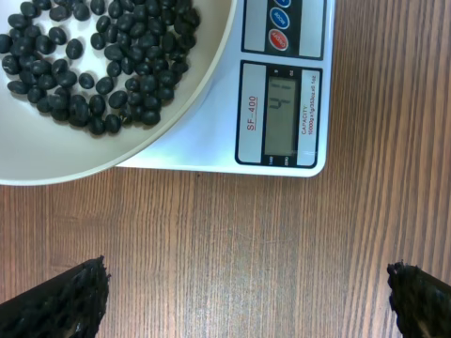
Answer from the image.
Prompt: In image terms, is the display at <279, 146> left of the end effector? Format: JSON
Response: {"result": false}

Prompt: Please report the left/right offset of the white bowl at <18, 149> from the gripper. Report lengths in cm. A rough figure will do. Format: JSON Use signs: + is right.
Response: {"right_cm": -12}

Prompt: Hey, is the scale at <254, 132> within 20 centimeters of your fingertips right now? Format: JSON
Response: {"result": true}

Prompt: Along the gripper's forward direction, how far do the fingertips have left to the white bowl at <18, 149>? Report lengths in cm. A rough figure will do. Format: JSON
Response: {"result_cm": 7}

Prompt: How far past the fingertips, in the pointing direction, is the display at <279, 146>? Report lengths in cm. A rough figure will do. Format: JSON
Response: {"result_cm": 12}

